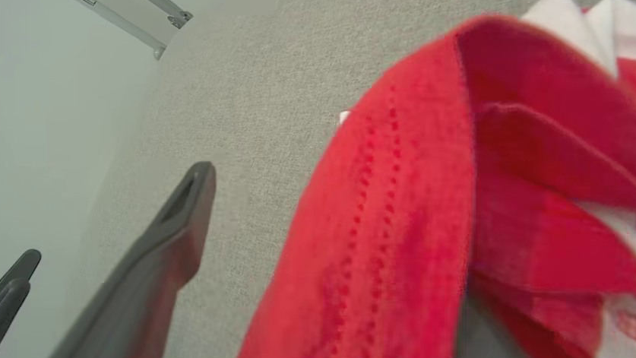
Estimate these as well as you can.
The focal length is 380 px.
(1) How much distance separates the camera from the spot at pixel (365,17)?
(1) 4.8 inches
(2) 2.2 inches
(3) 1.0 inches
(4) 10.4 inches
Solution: 4
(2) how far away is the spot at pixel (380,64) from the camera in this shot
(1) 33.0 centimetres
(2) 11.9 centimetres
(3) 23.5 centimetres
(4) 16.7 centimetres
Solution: 3
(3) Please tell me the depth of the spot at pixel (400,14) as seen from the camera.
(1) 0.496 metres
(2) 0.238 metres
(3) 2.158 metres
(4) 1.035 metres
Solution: 2
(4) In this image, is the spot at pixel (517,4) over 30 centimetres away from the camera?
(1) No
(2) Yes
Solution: 1
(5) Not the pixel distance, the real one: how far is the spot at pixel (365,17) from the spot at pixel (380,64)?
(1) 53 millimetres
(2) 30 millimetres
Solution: 1
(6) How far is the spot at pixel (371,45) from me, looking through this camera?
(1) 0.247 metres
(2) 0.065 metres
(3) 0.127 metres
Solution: 1
